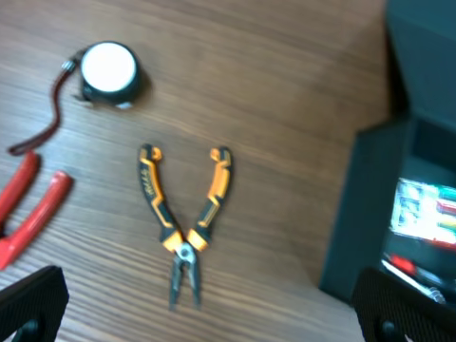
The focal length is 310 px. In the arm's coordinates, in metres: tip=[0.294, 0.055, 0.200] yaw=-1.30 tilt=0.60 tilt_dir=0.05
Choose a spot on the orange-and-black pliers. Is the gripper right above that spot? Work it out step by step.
Orange-and-black pliers: pixel (184, 254)
Going straight down, the gripper lands at: (179, 233)
Offset right in the image ≈ 0.005 m
Offset up in the image ≈ -0.019 m
Image right, in the arm's axes = (cos(yaw), sin(yaw)) = (cos(-1.30), sin(-1.30)) = (0.267, -0.964)
Image up, in the arm's axes = (-sin(yaw), cos(yaw)) = (0.964, 0.267)
Move = offset right * image right + offset up * image up = 0.005 * (0.267, -0.964) + (-0.019) * (0.964, 0.267) = (-0.017, -0.010) m
New position = tip + move = (0.294, 0.055) + (-0.017, -0.010) = (0.277, 0.045) m
Distance to move = sqrt((-0.017)^2 + (-0.010)^2) = 0.01972 m
Lined up (within 0.02 m)? 0.01972 < 0.02, so yes
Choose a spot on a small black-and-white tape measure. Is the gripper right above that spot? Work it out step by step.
Small black-and-white tape measure: pixel (110, 73)
Going straight down, the gripper lands at: (179, 233)
Offset right in the image ≈ -0.066 m
Offset up in the image ≈ 0.143 m
Image right, in the arm's axes = (cos(yaw), sin(yaw)) = (cos(-1.30), sin(-1.30)) = (0.267, -0.964)
Image up, in the arm's axes = (-sin(yaw), cos(yaw)) = (0.964, 0.267)
Move = offset right * image right + offset up * image up = -0.066 * (0.267, -0.964) + 0.143 * (0.964, 0.267) = (0.120, 0.102) m
New position = tip + move = (0.294, 0.055) + (0.120, 0.102) = (0.414, 0.157) m
Distance to move = sqrt(0.120^2 + 0.102^2) = 0.157 m
Lined up (within 0.02 m)? 0.157 >= 0.02, so no
